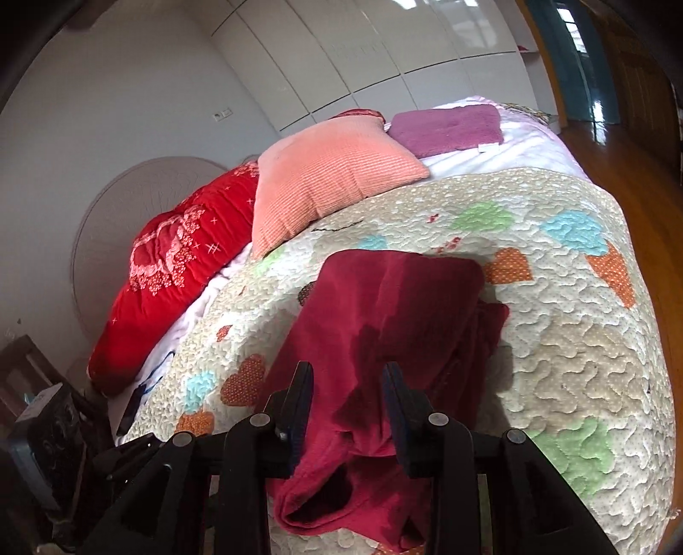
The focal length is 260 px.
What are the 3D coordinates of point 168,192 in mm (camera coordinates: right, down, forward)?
(-1130, -715, 1324)

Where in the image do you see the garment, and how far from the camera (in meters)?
(384, 325), 0.203 meters

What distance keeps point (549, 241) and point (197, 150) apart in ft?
6.701

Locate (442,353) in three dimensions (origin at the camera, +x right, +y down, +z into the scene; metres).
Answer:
(0.071, 0.036, 0.176)

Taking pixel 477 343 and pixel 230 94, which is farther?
pixel 230 94

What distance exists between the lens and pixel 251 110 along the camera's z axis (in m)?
1.774

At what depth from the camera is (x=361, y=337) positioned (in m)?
0.209

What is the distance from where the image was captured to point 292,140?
57.1 cm

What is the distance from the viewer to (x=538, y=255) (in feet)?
0.755

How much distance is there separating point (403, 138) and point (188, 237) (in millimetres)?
646

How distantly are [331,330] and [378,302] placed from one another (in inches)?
1.94

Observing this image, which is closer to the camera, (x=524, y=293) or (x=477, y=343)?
(x=477, y=343)

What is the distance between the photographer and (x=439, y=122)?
588mm

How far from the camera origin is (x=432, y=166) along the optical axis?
0.501 m

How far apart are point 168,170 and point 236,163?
588 mm

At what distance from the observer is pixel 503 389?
173mm

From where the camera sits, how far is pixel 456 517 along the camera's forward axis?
0.040m

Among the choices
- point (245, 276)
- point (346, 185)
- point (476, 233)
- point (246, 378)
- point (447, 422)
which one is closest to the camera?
point (447, 422)
